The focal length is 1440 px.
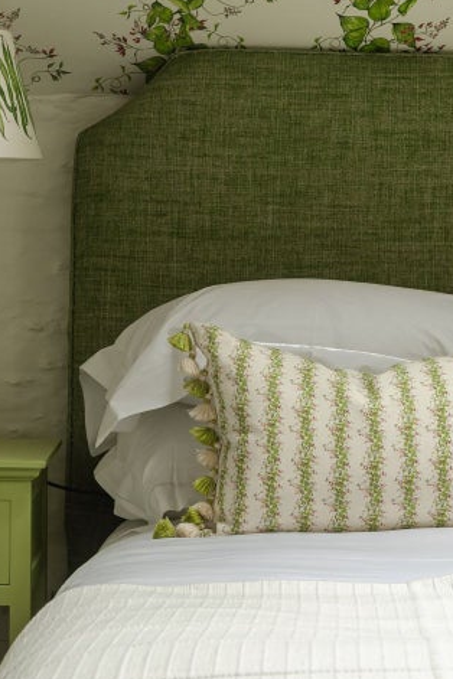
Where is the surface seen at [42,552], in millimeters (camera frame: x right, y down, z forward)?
(-323, 376, 2524)

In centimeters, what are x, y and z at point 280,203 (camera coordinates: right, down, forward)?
(10, -25, 266)

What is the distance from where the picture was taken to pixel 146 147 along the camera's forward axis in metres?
2.65

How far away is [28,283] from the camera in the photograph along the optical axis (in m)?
2.79

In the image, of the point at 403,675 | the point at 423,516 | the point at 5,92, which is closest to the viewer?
the point at 403,675

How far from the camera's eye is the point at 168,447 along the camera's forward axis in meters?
2.32

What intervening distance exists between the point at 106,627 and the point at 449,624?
1.12ft

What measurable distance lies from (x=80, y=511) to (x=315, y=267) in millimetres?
638

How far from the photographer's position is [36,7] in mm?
2721

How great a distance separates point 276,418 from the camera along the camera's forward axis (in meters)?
2.10

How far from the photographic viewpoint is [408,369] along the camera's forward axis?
85.1 inches

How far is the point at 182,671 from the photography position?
1.25 m

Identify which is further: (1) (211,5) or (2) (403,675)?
(1) (211,5)

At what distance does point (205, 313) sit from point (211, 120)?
492 millimetres

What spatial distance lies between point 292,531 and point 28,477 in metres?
0.48

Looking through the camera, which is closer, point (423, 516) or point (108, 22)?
point (423, 516)

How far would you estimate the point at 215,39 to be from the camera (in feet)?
9.02

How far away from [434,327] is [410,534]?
17.1 inches

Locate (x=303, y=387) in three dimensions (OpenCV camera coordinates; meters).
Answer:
(0.11, 0.07, 2.12)

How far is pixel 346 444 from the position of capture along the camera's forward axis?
82.1 inches

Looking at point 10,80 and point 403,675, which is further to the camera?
point 10,80

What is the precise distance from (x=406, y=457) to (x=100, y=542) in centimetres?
83

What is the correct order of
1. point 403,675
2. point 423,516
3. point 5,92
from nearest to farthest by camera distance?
point 403,675 → point 423,516 → point 5,92
